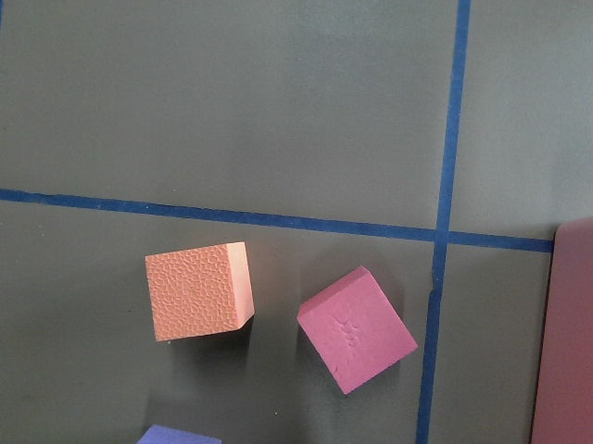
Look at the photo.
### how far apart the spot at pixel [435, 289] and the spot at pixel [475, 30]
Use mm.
about 214mm

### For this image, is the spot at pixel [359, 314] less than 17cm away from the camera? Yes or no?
no

